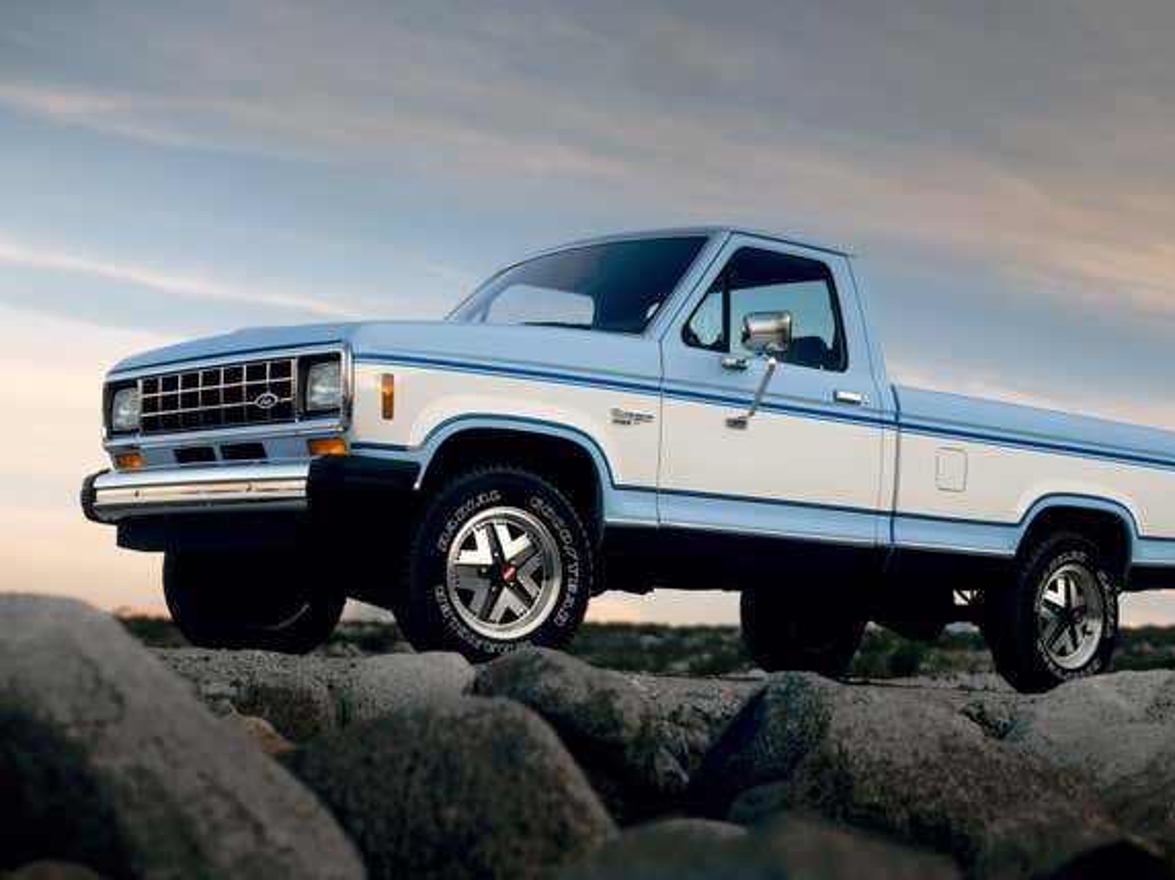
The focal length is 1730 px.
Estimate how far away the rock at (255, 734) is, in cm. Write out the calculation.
Opposite edges: (234, 713), (287, 753)
Actual span ~ 23.8 cm
Apparent span = sqrt((287 - 234)**2 + (753 - 713)**2) = 66 px
Depth = focal length * actual span / apparent span = 1730 * 23.8 / 66 = 623.8 cm
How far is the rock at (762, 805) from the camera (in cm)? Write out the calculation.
Opposite edges: (726, 816), (791, 792)
Actual span ~ 23.1 cm
Apparent span = sqrt((791 - 726)**2 + (816 - 792)**2) = 69 px
Depth = focal length * actual span / apparent span = 1730 * 23.1 / 69 = 579.2 cm
